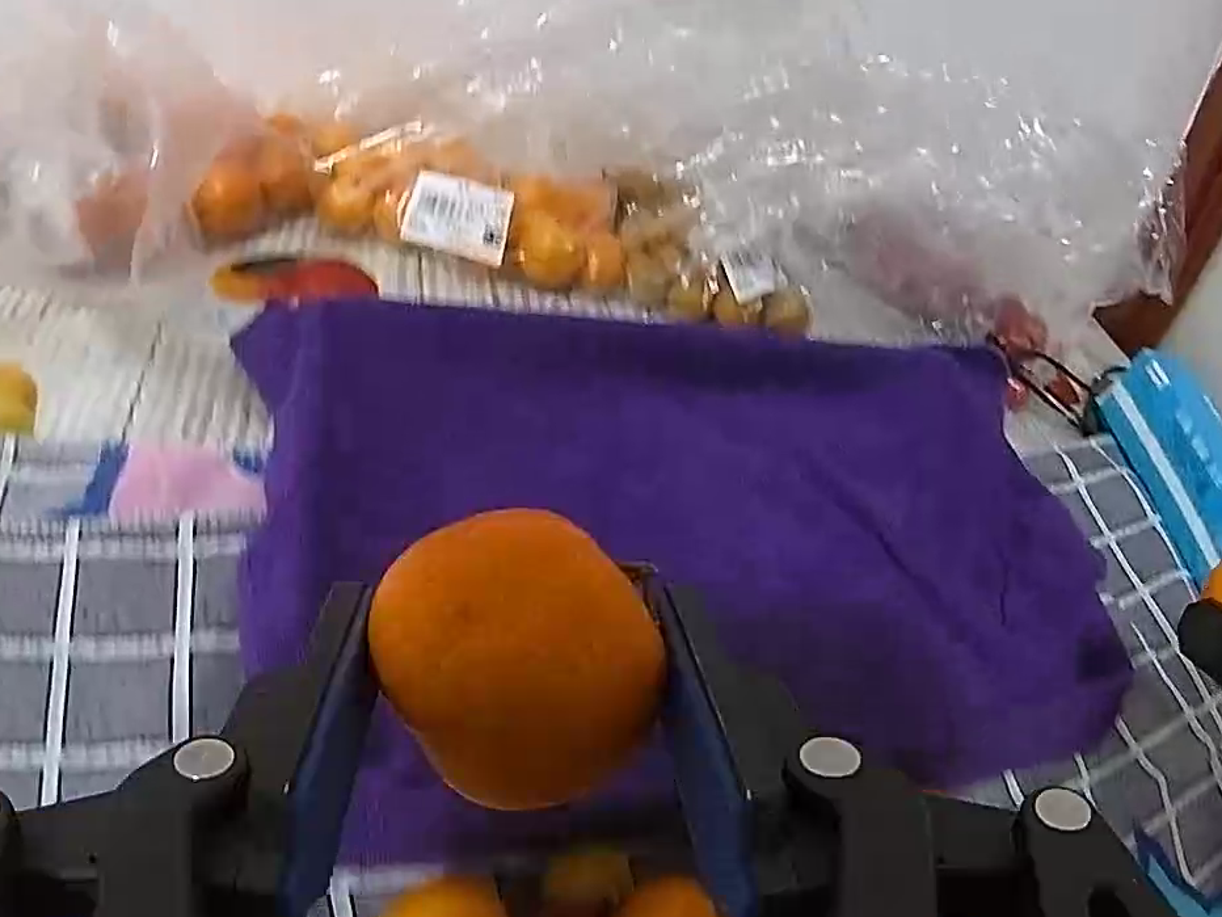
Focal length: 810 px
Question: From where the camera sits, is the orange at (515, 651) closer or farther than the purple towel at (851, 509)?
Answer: Closer

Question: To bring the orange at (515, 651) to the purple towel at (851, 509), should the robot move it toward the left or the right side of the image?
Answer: Right

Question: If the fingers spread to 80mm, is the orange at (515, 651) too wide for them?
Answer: No

